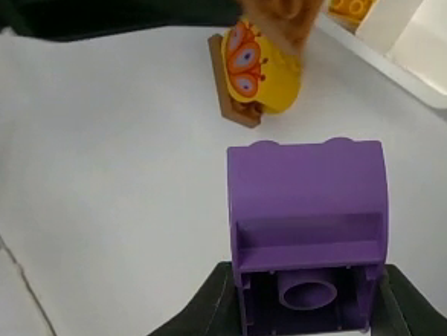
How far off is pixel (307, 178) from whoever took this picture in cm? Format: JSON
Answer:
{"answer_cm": 11.7}
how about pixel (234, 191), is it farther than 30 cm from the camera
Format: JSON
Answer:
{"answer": false}
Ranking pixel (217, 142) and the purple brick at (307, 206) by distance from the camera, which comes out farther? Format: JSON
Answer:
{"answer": "pixel (217, 142)"}
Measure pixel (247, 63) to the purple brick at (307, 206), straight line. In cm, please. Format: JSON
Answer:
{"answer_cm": 29.4}
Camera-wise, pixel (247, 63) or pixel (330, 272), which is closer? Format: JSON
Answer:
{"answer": "pixel (330, 272)"}
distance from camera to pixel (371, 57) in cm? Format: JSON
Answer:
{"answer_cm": 30.1}
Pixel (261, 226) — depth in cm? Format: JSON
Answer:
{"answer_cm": 11.7}
